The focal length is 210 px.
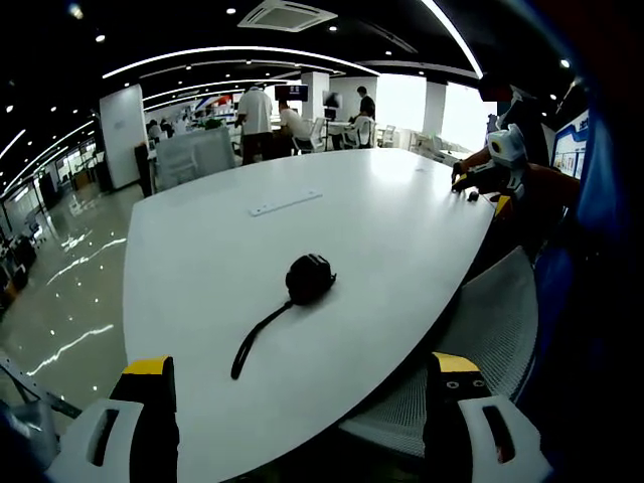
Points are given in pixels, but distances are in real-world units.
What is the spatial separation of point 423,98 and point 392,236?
521.0cm

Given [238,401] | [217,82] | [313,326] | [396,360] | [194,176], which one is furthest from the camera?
[217,82]

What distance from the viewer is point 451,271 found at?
1.539ft

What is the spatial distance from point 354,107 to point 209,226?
574.8 centimetres

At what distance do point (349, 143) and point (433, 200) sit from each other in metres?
3.182

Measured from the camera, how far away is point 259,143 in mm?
3299

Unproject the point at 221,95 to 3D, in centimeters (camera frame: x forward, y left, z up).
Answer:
(547.7, 308.8, 556.2)

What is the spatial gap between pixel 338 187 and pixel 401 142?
475.5 cm

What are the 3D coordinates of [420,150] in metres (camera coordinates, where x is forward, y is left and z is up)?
(3.996, -2.505, 2.364)

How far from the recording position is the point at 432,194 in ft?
2.864

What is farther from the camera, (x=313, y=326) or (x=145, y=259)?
(x=145, y=259)

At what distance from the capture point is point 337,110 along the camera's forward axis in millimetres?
4353

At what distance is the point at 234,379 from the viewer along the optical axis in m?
0.278

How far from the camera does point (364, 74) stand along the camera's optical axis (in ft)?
13.930

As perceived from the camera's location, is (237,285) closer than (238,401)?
No

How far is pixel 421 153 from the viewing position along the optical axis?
394.5 cm

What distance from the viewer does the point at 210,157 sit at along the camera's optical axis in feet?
3.540
